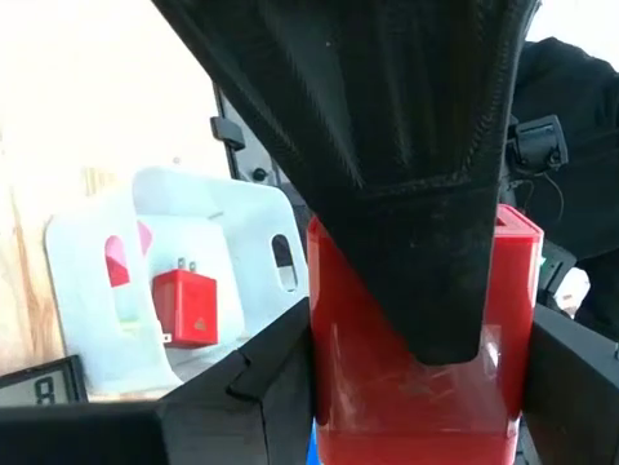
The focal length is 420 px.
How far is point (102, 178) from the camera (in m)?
0.313
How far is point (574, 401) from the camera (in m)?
0.072
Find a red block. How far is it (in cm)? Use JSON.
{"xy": [182, 288], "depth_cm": 31.9}
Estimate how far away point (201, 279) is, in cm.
33.9
